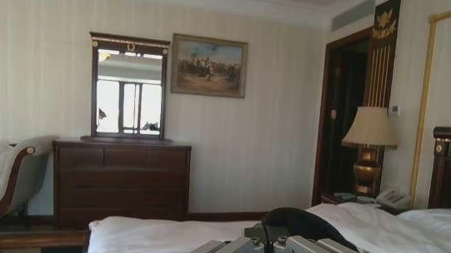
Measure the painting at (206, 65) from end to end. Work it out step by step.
Real size ≈ 80.2 cm
Endpoints: (171, 63), (245, 69)
Size in pixels = √((245 - 171)² + (69 - 63)²) = 74 px
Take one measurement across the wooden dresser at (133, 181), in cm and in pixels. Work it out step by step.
Real size ≈ 115.2 cm
Endpoints: (54, 183), (188, 181)
Size in pixels = √((188 - 54)² + (183 - 181)²) = 134 px
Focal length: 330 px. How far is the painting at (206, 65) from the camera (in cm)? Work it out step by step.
Distance = focal length · real size / size in pixels = 330 · 80.2 / 74 = 357.6 cm
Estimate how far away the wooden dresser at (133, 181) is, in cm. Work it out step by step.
Distance = focal length · real size / size in pixels = 330 · 115.2 / 134 = 283.7 cm
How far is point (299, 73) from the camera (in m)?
3.86
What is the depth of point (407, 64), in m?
2.64
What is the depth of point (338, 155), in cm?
385.8
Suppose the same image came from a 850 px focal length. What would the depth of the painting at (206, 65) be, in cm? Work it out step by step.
Distance = focal length · real size / size in pixels = 850 · 80.2 / 74 = 921.2 cm
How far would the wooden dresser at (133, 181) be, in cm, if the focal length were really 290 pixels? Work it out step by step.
Distance = focal length · real size / size in pixels = 290 · 115.2 / 134 = 249.3 cm
